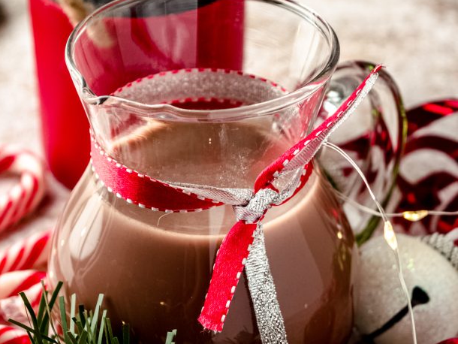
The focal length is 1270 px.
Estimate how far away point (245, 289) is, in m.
0.34
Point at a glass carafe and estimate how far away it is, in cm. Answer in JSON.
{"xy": [209, 137], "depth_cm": 34.9}
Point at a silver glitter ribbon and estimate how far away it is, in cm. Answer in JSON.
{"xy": [260, 269], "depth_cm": 33.9}
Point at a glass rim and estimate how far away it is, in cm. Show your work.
Location: (208, 113)
Opposite edges: (67, 59), (337, 50)
Size in the image = sqrt((337 - 67)**2 + (59 - 50)**2) = 270 px
Physical size ~ 7.3 cm
Distance from the camera = focal length * physical size / size in the image = 1270 * 7.3 / 270 = 34.3 cm
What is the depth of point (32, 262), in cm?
44.9
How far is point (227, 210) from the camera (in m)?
0.34
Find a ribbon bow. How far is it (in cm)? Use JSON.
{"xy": [242, 229], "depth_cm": 33.5}
